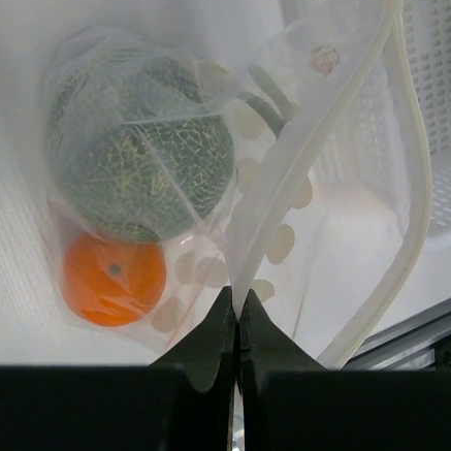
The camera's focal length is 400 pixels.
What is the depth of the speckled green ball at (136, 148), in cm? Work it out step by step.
Actual size ≈ 13.9 cm
Opposite edges: (78, 67), (192, 227)
Size in pixels = √((192 − 78)² + (227 − 67)²) = 196 px
Depth = focal length × actual size ÷ size in pixels = 400 × 13.9 ÷ 196 = 28.4 cm
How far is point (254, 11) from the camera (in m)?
0.328
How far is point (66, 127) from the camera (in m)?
0.277
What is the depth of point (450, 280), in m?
0.492
